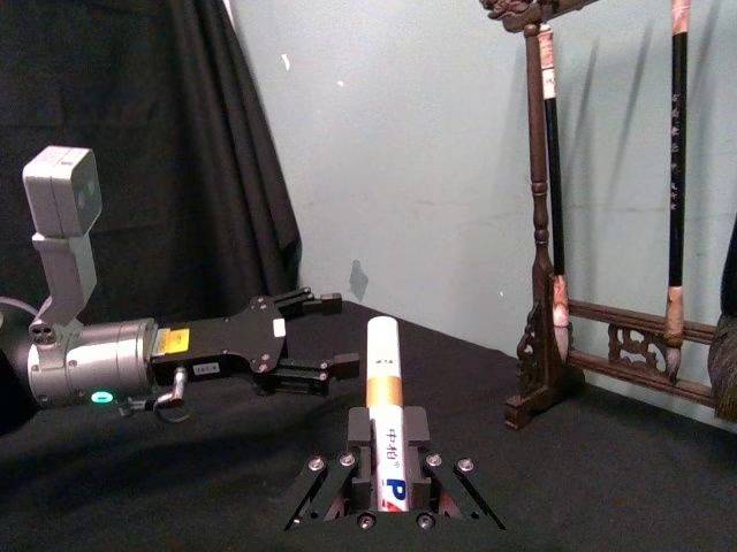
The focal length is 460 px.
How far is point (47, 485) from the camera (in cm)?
41.1
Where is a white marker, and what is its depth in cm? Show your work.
Location: (385, 405)
Endpoints: (369, 415), (401, 413)
Apparent span = sqrt((401 - 369)**2 + (415 - 413)**2) = 32 px
Real span ~ 1.1 cm
Depth = focal length * real span / apparent span = 460 * 1.1 / 32 = 15.8 cm
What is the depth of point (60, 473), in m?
0.427
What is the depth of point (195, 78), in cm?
89.6
